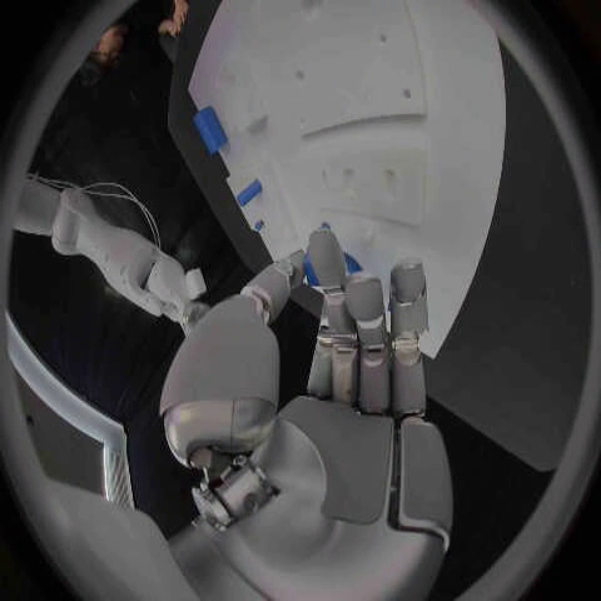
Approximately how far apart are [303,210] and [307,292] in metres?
0.210

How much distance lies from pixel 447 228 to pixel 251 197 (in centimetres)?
22.7

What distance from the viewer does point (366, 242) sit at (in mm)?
168

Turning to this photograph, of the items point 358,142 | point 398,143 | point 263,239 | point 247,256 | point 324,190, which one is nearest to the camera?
point 398,143

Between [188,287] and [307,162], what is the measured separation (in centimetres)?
35.3

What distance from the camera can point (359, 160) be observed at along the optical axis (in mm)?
109

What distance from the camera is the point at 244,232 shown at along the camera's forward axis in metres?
0.474

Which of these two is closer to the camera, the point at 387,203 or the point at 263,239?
the point at 387,203

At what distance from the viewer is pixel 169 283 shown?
0.299 meters

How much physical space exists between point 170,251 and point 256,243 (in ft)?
2.383

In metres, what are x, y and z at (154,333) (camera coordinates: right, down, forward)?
(-1.019, 0.176, 0.885)

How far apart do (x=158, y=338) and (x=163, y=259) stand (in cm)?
99.1

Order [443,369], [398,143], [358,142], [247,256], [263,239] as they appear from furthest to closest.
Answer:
1. [247,256]
2. [263,239]
3. [443,369]
4. [358,142]
5. [398,143]

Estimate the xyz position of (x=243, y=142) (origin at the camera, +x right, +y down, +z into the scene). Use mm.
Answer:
(-85, -181, 190)

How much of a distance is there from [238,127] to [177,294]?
307 millimetres

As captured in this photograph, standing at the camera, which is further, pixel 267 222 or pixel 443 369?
pixel 267 222

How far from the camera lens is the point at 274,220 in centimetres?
26.3

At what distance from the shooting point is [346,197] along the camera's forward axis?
14.2 centimetres

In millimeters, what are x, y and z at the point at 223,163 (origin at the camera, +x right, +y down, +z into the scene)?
(-163, -225, 278)

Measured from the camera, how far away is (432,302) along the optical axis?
0.147m

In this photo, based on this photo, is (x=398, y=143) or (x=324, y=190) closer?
(x=398, y=143)

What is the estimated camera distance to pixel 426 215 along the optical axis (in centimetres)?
10.5

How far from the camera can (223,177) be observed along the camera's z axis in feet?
1.057
